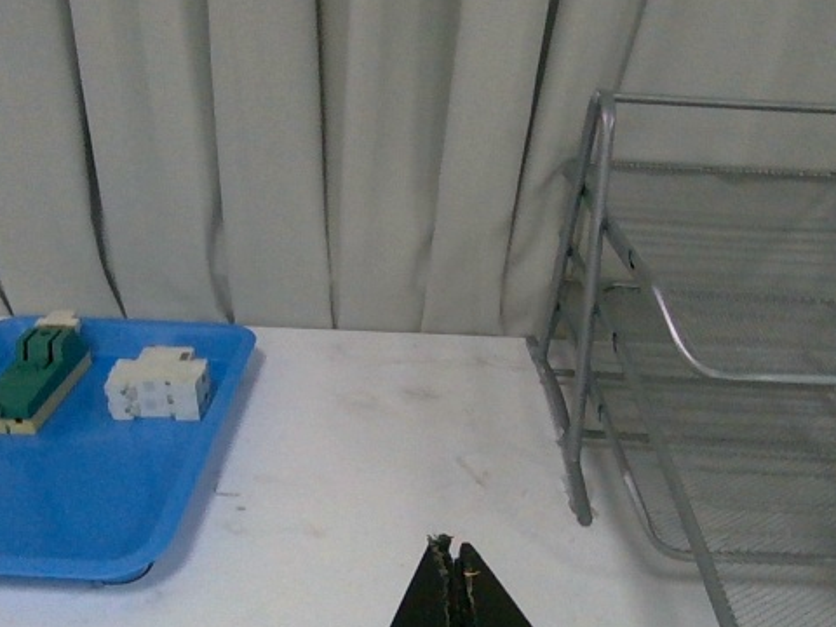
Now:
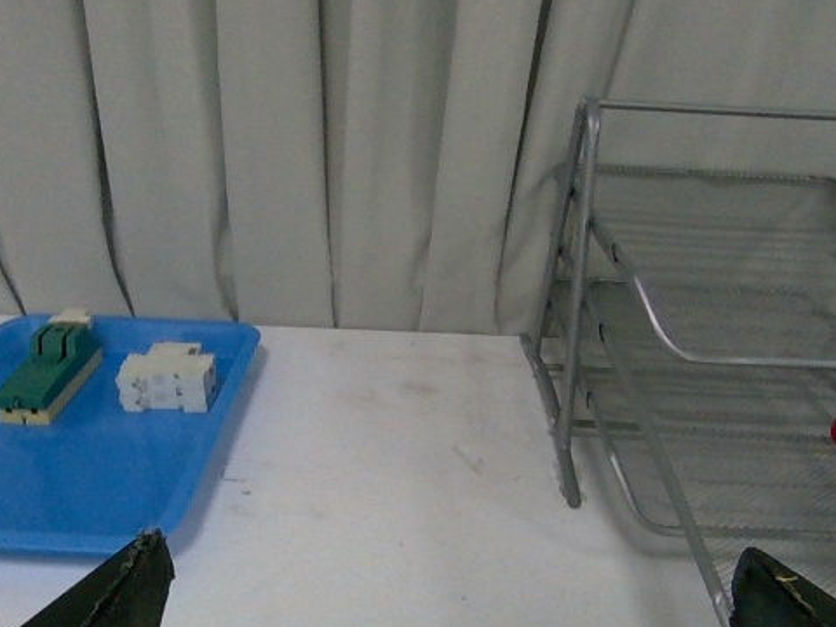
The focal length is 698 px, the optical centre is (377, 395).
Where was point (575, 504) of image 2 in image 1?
[585, 521]
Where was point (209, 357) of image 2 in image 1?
[202, 363]
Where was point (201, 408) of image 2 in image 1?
[193, 416]
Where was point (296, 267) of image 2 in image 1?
[294, 267]
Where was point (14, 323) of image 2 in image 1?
out of view
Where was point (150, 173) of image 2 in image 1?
[140, 169]
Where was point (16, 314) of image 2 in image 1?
[3, 315]
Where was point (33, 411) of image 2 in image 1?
[18, 421]
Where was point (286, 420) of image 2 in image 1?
[282, 429]
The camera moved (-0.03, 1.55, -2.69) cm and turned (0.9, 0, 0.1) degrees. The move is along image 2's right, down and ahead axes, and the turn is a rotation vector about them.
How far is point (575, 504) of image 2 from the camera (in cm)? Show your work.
Match in image 1: (585, 521)
Lens distortion: small
With the camera's turn undone = (585, 521) rotated by (-0.9, 0, -0.1) degrees = (586, 532)
Shift in y = 532 − 504 = 28 px
Pixels from centre = 532 − 395 = 137 px
Depth = (focal length × move down − pixels from centre × move ahead) / shift = (698 × 1.55 − 137 × (-2.69)) / 28 = (1081.9 − (-368.53)) / 28 = 1450.43 / 28 = 51.8 cm
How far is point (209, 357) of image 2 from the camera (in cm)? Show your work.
Match in image 1: (202, 363)
Lens distortion: small
With the camera's turn undone = (202, 363) rotated by (-0.9, 0, -0.1) degrees = (202, 374)
Shift in y = 374 − 357 = 17 px
Pixels from centre = 374 − 395 = -21 px
Depth = (focal length × move down − pixels from centre × move ahead) / shift = (698 × 1.55 − (-21) × (-2.69)) / 17 = (1081.9 − 56.49) / 17 = 1025.41 / 17 = 60.3 cm
